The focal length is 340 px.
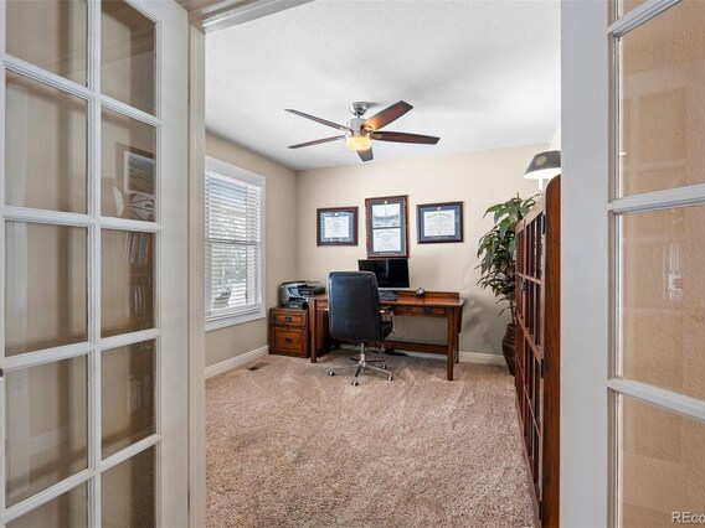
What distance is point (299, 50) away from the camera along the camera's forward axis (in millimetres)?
2095

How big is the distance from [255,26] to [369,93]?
989 millimetres

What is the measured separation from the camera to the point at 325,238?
15.5ft

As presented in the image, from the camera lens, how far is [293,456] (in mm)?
2053

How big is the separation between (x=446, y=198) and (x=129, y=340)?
3.74 metres

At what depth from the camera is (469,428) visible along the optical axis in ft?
7.85

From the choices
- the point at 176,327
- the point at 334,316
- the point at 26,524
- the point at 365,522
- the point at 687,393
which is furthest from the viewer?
the point at 334,316

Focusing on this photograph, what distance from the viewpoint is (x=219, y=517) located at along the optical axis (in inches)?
61.7

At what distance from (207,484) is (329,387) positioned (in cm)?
149

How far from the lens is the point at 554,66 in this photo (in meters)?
2.21

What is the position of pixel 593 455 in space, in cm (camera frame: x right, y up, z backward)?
(51, -41, -72)

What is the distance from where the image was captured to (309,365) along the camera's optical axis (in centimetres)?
386

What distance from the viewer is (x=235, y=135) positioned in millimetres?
3525

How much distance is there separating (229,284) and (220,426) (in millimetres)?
1718

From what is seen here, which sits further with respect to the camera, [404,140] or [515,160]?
[515,160]

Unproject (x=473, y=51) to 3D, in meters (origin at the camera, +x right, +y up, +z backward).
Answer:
(0.74, 1.30, -2.08)

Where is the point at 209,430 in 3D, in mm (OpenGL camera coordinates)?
(-989, -1153, -2369)

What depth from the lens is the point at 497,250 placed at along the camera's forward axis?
132 inches

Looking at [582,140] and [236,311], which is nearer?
[582,140]

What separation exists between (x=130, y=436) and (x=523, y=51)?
2682 millimetres

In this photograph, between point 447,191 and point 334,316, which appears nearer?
point 334,316

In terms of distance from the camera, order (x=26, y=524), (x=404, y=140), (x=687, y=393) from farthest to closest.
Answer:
(x=404, y=140) → (x=26, y=524) → (x=687, y=393)

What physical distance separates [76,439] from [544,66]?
2.93 m
